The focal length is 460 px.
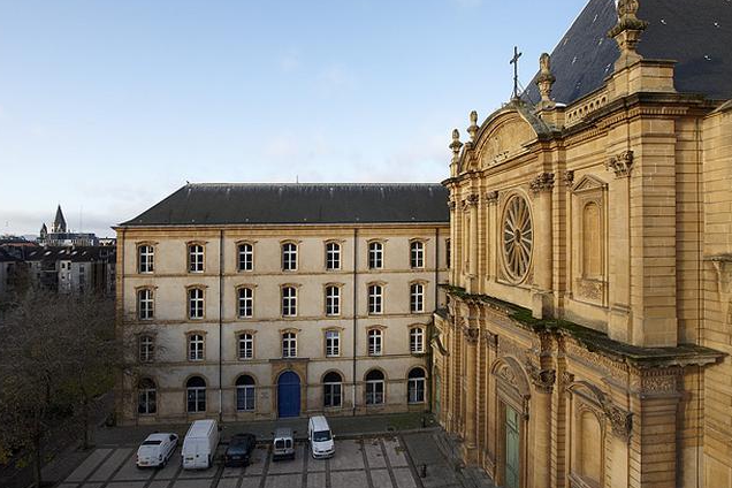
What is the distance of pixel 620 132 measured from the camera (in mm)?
11289

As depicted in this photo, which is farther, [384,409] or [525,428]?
[384,409]

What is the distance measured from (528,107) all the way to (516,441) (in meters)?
11.4

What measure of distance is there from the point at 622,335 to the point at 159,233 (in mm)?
21646

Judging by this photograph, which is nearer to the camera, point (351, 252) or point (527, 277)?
point (527, 277)

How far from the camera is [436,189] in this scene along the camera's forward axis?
29759 millimetres

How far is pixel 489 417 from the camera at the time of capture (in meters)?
18.6

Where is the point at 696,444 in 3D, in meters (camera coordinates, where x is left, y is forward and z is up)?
(-7.50, 11.29, -4.55)

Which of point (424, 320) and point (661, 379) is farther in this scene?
point (424, 320)

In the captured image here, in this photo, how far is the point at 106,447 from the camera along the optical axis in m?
21.4

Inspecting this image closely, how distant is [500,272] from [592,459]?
720 centimetres

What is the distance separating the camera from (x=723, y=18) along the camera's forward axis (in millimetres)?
14818

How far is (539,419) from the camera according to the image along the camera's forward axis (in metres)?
14.2

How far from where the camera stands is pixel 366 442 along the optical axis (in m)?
22.6

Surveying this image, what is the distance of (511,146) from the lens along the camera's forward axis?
54.5ft

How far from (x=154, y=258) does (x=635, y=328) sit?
867 inches

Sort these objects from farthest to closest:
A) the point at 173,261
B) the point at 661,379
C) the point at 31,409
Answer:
1. the point at 173,261
2. the point at 31,409
3. the point at 661,379

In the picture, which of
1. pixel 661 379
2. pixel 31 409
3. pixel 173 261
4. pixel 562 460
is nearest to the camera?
pixel 661 379

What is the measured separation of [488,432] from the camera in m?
18.7

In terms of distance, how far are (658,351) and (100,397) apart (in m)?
28.7

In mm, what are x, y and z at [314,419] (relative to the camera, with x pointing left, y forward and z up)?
(2556, 22797, -8528)

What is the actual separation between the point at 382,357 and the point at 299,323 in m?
5.03

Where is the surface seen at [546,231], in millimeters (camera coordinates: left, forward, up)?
(-5328, 14145, 383)
